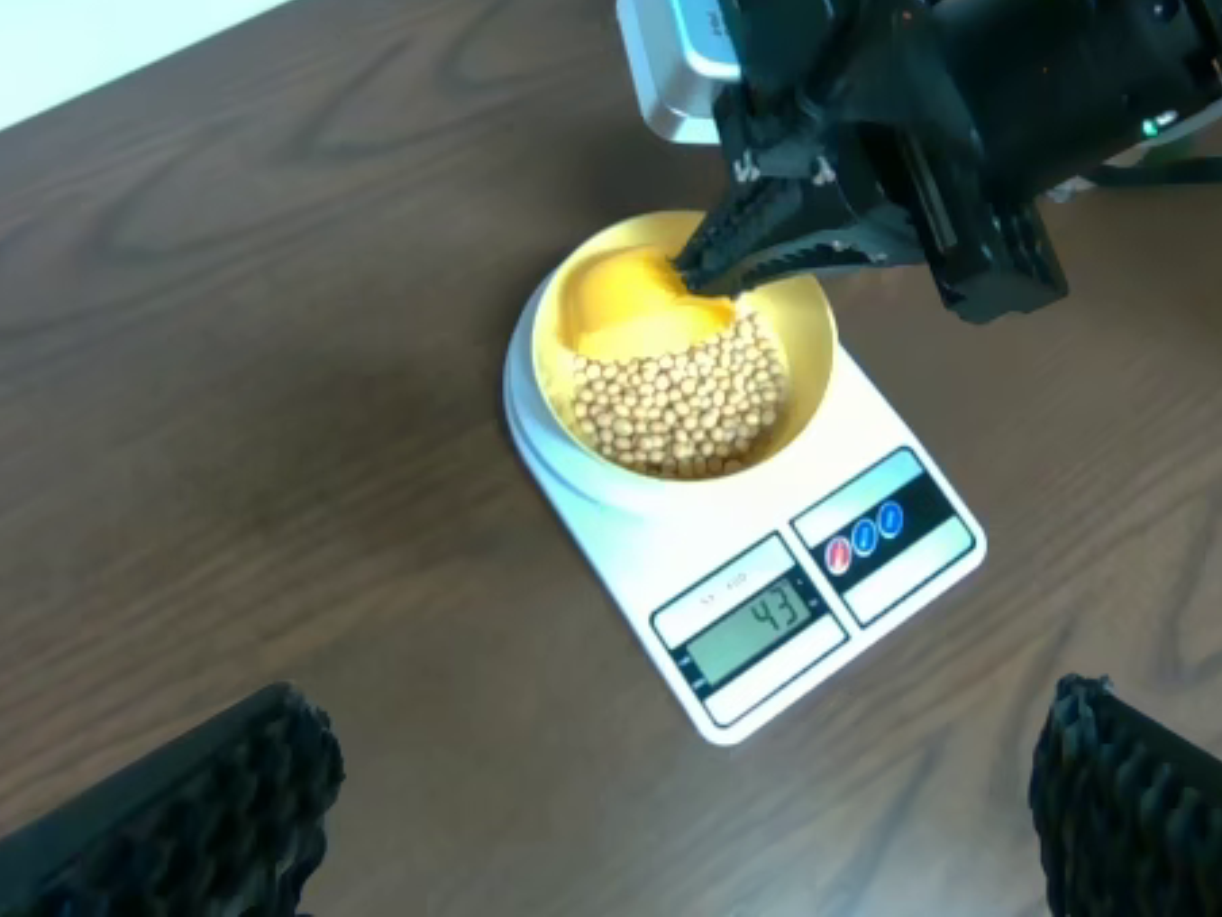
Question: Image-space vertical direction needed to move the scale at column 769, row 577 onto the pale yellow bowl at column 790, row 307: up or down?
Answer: up

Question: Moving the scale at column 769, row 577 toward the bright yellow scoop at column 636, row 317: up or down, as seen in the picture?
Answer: up

